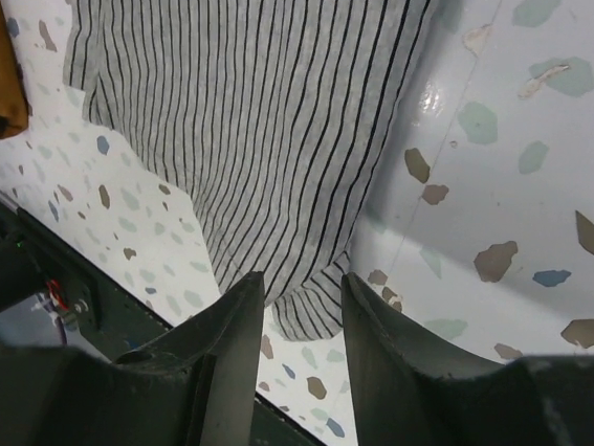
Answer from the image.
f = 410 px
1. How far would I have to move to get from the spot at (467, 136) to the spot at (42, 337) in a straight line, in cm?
Approximately 61.9 centimeters
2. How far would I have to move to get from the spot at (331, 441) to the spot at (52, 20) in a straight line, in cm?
Approximately 31.6 centimeters
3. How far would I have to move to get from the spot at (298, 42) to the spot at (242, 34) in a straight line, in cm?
Approximately 2.8 centimeters
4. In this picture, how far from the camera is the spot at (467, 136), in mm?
Approximately 139 millimeters
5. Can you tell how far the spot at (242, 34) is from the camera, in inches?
Approximately 6.7 inches
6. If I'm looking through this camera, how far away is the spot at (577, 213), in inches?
Approximately 5.1 inches
